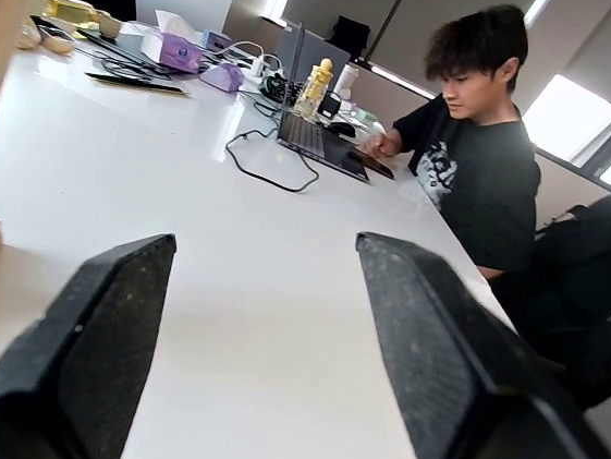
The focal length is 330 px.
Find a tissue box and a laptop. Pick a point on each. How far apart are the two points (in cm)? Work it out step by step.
Tissue box: at (169, 50), depth ≈ 75.8 cm
Laptop: at (304, 137), depth ≈ 77.8 cm
Offset across the image ≈ 36.5 cm
Depth offset = 77.8 - 75.8 = 2.0 cm
Distance = √(offset across the image² + depth offset²) = √(36.5² + 2.0²) = 36.6 cm
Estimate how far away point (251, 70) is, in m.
1.09
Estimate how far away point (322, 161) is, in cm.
72.0
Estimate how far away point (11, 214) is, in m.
0.27
